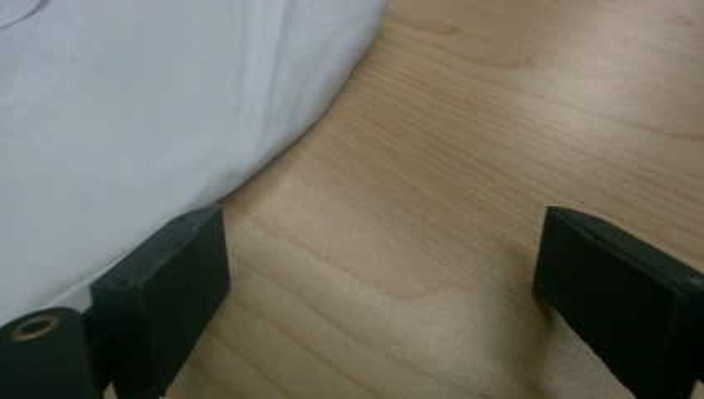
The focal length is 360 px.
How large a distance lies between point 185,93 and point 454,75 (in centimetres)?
9.6

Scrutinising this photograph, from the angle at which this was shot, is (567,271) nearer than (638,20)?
Yes

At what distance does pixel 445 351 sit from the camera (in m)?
0.089

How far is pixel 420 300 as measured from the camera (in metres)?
0.096

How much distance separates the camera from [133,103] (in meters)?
0.118

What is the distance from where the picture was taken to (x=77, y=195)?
10.0 centimetres

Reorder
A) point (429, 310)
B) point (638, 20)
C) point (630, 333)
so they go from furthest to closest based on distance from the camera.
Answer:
point (638, 20) > point (429, 310) > point (630, 333)

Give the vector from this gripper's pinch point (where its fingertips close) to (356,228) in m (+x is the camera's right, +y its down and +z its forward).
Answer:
(-0.007, 0.002, -0.006)

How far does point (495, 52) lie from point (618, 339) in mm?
115

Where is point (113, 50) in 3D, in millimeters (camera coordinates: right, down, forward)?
(-86, -54, 130)

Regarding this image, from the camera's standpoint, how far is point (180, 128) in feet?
0.365

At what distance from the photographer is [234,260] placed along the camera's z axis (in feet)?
0.332

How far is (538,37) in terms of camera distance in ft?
0.484

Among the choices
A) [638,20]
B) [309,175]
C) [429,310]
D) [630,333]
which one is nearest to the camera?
[630,333]

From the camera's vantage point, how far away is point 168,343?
6.1 centimetres

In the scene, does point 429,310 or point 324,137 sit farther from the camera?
point 324,137

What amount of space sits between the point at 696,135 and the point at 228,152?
0.509 ft

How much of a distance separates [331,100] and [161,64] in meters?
0.060

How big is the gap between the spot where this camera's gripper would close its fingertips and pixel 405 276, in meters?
0.021

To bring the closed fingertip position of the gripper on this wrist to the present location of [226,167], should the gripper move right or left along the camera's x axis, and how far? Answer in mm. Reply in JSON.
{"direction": "left", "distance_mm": 45}

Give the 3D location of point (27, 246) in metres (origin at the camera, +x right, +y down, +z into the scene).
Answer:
(-0.083, 0.012, 0.092)

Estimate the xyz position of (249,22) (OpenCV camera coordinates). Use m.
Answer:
(-0.036, -0.063, 0.129)

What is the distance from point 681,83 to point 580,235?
0.112 m

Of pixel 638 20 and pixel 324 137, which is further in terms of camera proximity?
pixel 638 20

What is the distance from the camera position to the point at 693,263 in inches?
3.94

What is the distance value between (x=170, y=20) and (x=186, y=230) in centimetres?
10.2

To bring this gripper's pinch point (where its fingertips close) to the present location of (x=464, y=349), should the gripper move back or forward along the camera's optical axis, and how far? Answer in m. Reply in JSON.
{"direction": "back", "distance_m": 0.023}
